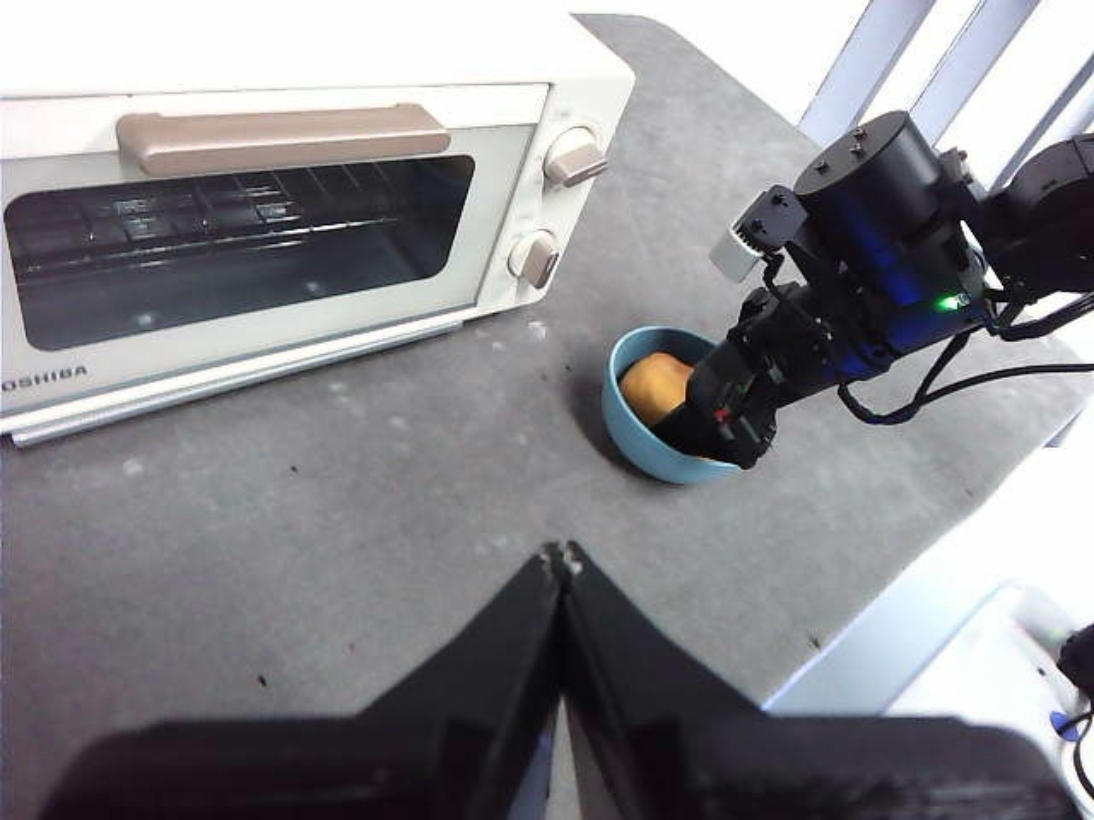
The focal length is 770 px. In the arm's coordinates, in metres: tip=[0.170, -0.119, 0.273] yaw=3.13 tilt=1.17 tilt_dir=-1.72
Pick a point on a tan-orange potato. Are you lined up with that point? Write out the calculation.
Tan-orange potato: at (653, 385)
Where the gripper would land, going straight down: below the image
Gap right in the image ≈ 0.129 m
Gap up in the image ≈ 0.307 m
Image right, in the arm's axes = (cos(yaw), sin(yaw)) = (cos(3.13), sin(3.13)) = (-1.000, 0.012)
Image up, in the arm's axes = (-sin(yaw), cos(yaw)) = (-0.012, -1.000)
Move = gap right × image right + gap up × image up = 0.129 × (-1.000, 0.012) + 0.307 × (-0.012, -1.000) = (-0.133, -0.305) m
Goal = tip + move = (0.170, -0.119) + (-0.133, -0.305) = (0.037, -0.424) m
Length of the move = √((-0.133)² + (-0.305)²) = 0.333 m
Lined up (within 0.02 m)? 0.333 ≥ 0.02, so no
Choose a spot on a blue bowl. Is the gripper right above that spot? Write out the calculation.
Blue bowl: at (640, 450)
Where the gripper would land, going straight down: below the image
Gap right in the image ≈ 0.126 m
Gap up in the image ≈ 0.268 m
Image right, in the arm's axes = (cos(yaw), sin(yaw)) = (cos(3.13), sin(3.13)) = (-1.000, 0.012)
Image up, in the arm's axes = (-sin(yaw), cos(yaw)) = (-0.012, -1.000)
Move = gap right × image right + gap up × image up = 0.126 × (-1.000, 0.012) + 0.268 × (-0.012, -1.000) = (-0.129, -0.266) m
Goal = tip + move = (0.170, -0.119) + (-0.129, -0.266) = (0.041, -0.385) m
Length of the move = √((-0.129)² + (-0.266)²) = 0.296 m
Lined up (within 0.02 m)? 0.296 ≥ 0.02, so no
